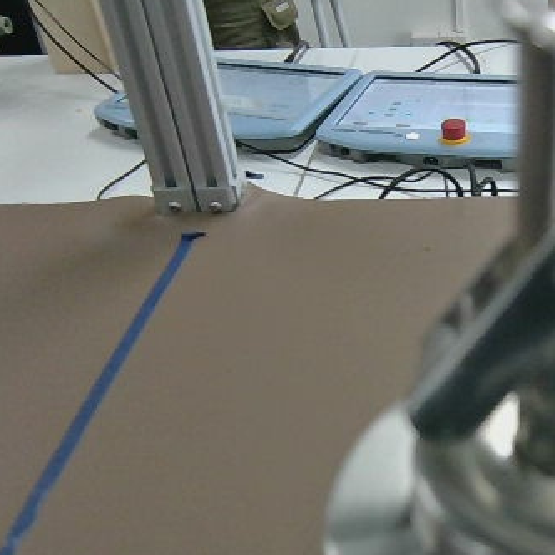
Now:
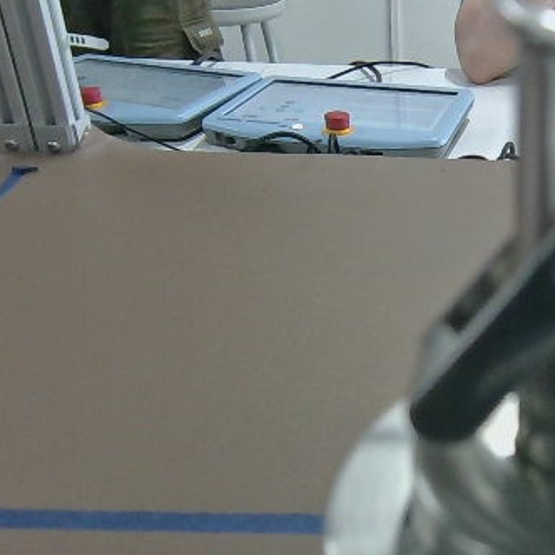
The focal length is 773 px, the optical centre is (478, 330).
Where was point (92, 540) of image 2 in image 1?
out of view
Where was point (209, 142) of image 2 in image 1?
[323, 152]
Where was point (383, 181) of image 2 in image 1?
hidden
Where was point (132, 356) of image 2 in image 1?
hidden
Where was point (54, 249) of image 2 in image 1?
[249, 333]
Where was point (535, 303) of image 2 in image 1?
moved
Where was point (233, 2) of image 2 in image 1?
out of view
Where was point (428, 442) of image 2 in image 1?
on the gripper
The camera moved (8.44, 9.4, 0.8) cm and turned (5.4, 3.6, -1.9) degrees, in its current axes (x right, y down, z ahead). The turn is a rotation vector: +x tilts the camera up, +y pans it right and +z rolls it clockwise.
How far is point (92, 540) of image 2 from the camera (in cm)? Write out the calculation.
Same point in image 1: out of view, so can't triangulate
Depth ≈ 29.1 cm
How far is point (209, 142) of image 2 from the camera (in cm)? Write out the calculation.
Same point in image 1: (323, 152)
Lens distortion: small
With the camera's turn undone = (323, 152) rotated by (-5.4, -3.6, 1.9) degrees = (280, 220)
Disparity in y = 220 − 142 = 78 px
Pixels from centre = 220 − 330 = -110 px
Depth = (focal length × move down − pixels from centre × move ahead) / disparity = (773 × 9.4 − (-110) × 0.8) / 78 = (7266.2 − (-88)) / 78 = 7354.2 / 78 = 94.3 cm
